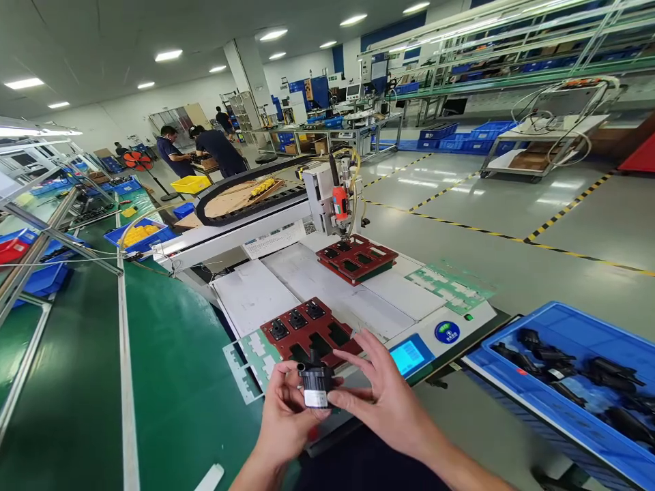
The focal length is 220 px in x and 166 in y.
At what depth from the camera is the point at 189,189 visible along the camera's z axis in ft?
7.975

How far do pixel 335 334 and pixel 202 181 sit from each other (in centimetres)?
288.5

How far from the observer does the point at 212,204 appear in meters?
2.023

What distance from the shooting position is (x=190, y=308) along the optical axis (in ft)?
2.997

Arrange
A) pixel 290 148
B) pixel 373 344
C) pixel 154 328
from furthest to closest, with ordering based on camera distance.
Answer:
pixel 290 148 > pixel 154 328 > pixel 373 344

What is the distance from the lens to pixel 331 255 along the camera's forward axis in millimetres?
814

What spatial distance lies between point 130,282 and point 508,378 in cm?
188.0

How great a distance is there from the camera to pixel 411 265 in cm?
90.9

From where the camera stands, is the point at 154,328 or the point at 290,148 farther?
the point at 290,148

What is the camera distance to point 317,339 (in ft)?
1.842

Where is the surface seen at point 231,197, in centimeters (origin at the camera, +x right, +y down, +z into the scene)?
(-98.8, -66.1, 205.6)

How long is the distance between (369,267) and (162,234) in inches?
56.67

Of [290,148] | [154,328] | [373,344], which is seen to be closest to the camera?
[373,344]

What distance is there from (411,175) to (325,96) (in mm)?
5213

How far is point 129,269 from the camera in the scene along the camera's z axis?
1226 millimetres

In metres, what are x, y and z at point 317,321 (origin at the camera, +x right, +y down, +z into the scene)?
(-0.033, 0.275, 0.601)

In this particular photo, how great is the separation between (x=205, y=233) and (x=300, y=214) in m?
0.392

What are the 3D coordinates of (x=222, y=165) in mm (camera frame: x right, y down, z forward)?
(-1431, -1467, 2675)

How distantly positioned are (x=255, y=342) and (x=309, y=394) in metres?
0.436

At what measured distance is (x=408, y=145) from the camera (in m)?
4.490

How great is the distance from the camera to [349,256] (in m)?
0.805
